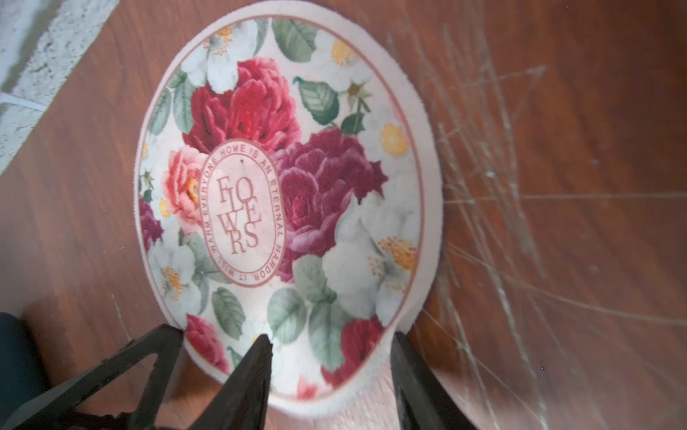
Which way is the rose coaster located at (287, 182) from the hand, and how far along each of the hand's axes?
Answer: 0.022 m left / 0.050 m up / 0.040 m forward
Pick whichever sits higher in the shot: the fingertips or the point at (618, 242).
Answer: the point at (618, 242)
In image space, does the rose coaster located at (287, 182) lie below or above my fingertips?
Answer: above
